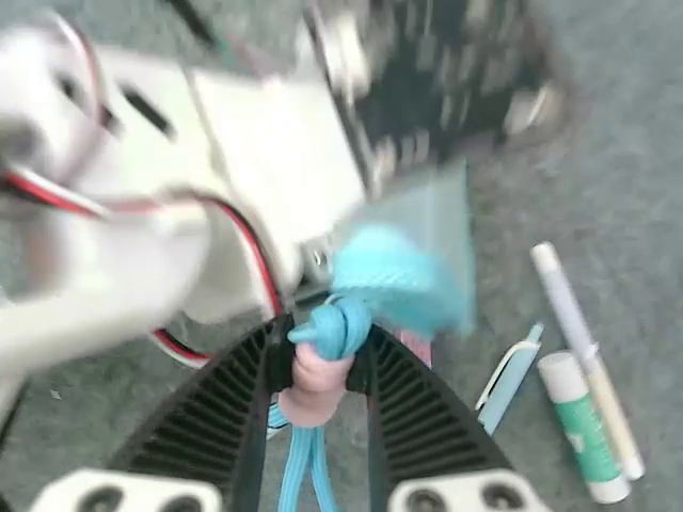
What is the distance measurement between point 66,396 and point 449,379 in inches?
7.87

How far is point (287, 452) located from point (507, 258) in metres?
0.16

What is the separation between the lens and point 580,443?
262mm

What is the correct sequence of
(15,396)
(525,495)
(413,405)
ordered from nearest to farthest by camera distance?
(525,495)
(413,405)
(15,396)

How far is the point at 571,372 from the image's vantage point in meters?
0.26

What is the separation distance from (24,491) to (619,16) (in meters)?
0.45

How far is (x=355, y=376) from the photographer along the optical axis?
12.4cm

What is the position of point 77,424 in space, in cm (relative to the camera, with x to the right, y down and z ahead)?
(-13.8, 8.4, 24.3)

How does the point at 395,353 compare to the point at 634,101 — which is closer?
the point at 395,353

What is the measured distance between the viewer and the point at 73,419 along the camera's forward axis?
24.2 cm

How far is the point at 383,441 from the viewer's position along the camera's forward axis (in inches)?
3.54

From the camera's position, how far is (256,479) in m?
0.09

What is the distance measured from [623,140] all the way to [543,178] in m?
0.06

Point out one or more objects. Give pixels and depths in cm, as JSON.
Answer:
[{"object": "glue stick", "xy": [582, 432], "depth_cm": 26.1}]

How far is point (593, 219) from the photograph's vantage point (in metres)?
0.29

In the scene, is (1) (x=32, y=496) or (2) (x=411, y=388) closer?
(2) (x=411, y=388)

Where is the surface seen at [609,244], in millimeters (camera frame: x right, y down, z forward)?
(155, -7, 290)

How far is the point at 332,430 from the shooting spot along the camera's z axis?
0.26m
